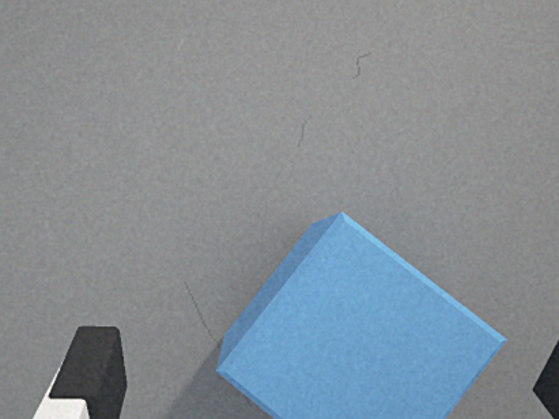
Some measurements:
Looking at this photo, is the surface at (452, 133) farther from the camera than the block at (355, 353)? True or false?
Answer:
true
The surface at (512, 351) closer than 240mm to the lens? True or false?
Answer:
true
Depth reading at the surface at (230, 392)? Use millimetres.
Answer:
around 126mm
From the surface at (263, 161), how far is the block at (355, 353)? Use millimetres.
Answer:
around 66mm
From the camera, how far is the surface at (136, 238)? Use millimetres.
Answer:
around 128mm
What's the distance between the surface at (452, 133) and the surface at (512, 351)? Use millimetres.
Answer:
around 67mm
the camera and the surface at (490, 10) more than 66mm apart? True or false?
Answer:
true
Straight-line distance, the surface at (230, 392) to the surface at (136, 238)? Use millimetres.
Answer:
around 54mm
